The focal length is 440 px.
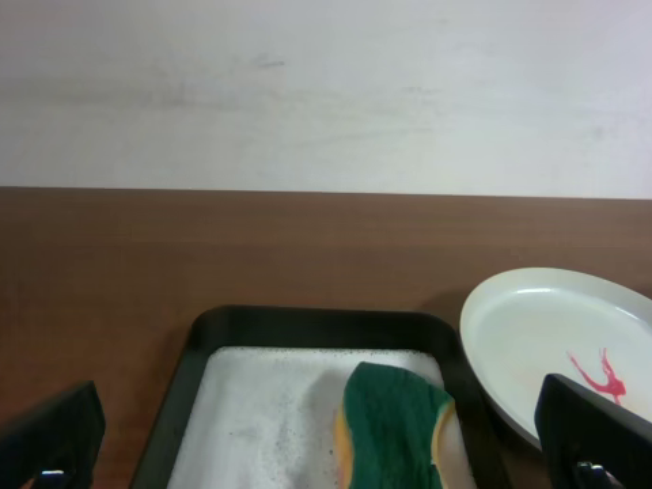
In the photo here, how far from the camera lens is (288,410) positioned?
0.965ft

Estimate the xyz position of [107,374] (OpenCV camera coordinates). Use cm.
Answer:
(-15.9, 9.5, 31.9)

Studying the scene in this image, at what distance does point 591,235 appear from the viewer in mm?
549

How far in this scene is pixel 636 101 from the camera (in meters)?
0.588

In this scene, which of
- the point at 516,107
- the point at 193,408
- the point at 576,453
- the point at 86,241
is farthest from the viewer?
the point at 516,107

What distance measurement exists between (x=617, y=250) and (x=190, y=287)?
483 mm

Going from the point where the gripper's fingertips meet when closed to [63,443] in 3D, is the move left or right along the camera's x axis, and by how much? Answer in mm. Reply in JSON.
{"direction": "left", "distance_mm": 47}

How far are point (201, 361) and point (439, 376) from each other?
174 mm

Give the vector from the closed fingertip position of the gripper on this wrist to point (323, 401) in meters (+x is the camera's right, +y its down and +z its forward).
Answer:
(0.000, 0.074, 0.207)

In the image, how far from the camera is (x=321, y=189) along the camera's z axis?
63.3cm

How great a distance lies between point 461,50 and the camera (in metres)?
0.552

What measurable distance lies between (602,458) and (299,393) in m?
0.252

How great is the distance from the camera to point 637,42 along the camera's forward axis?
21.76 inches

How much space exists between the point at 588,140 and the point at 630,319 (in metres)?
0.341

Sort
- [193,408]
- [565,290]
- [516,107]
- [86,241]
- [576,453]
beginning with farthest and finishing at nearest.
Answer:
[516,107], [86,241], [565,290], [193,408], [576,453]

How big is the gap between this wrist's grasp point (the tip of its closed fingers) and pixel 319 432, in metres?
0.204

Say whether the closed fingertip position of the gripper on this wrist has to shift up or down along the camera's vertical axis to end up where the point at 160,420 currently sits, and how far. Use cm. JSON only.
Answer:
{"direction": "down", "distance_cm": 6.4}

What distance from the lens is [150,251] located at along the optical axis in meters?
0.466

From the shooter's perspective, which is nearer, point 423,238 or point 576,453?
point 576,453

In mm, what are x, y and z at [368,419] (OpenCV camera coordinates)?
(25, 101, 255)

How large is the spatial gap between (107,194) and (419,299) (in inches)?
17.01

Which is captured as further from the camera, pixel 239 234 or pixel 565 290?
pixel 239 234

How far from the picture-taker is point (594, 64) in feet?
1.850

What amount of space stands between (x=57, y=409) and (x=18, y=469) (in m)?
0.012

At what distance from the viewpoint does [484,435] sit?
0.262 metres

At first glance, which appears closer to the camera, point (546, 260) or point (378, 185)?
point (546, 260)

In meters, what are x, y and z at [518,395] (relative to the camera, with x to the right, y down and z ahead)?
(0.133, 0.105, 0.305)
